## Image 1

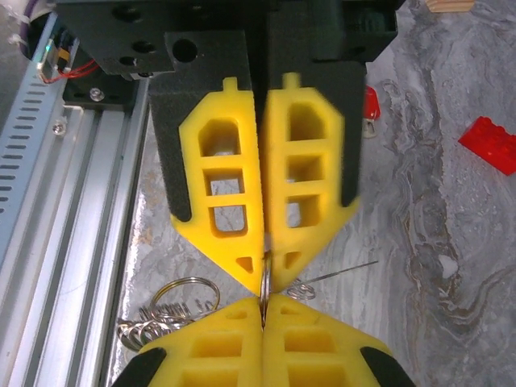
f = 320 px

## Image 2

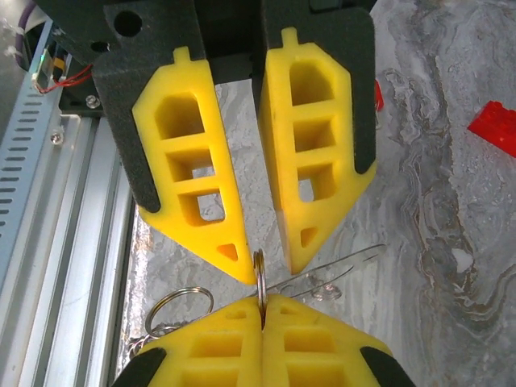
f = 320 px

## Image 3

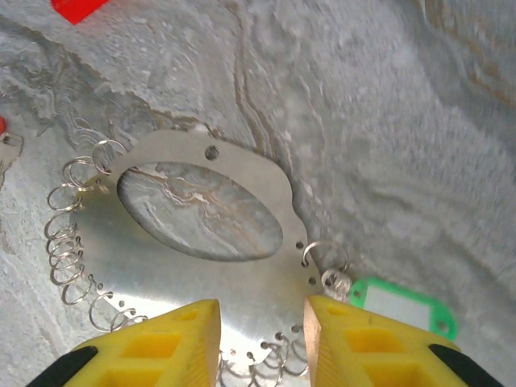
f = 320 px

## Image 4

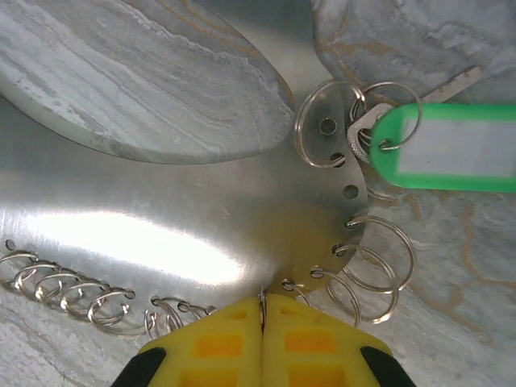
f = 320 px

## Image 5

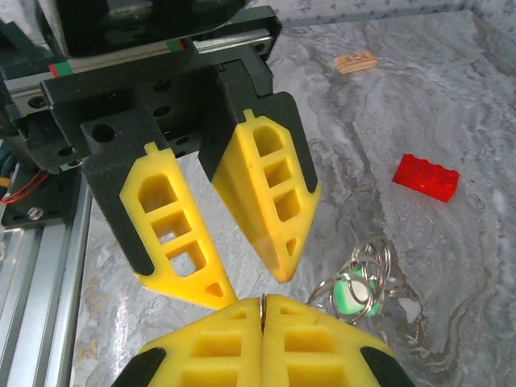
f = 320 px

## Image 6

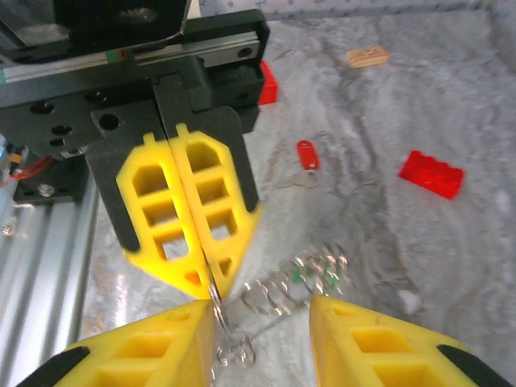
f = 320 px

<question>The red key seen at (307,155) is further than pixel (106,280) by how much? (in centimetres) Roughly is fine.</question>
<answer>9 centimetres</answer>
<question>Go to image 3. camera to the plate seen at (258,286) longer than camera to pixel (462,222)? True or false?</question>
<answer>True</answer>
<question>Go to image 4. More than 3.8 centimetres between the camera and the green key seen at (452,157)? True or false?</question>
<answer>True</answer>
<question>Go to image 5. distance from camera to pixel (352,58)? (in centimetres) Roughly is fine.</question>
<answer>50 centimetres</answer>
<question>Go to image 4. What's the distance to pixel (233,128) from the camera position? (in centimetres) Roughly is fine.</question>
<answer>9 centimetres</answer>
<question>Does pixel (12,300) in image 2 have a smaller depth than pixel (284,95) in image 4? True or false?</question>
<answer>False</answer>
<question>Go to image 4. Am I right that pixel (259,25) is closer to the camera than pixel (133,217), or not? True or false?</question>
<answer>True</answer>
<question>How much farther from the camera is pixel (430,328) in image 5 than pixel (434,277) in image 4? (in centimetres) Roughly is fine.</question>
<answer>18 centimetres</answer>
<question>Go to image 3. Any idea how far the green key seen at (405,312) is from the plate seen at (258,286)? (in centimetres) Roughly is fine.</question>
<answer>8 centimetres</answer>
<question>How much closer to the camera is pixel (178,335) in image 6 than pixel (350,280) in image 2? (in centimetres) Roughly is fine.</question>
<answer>20 centimetres</answer>
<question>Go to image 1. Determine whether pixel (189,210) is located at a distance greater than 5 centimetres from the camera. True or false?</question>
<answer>True</answer>
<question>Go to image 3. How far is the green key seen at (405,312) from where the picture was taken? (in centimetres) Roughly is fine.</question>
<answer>15 centimetres</answer>
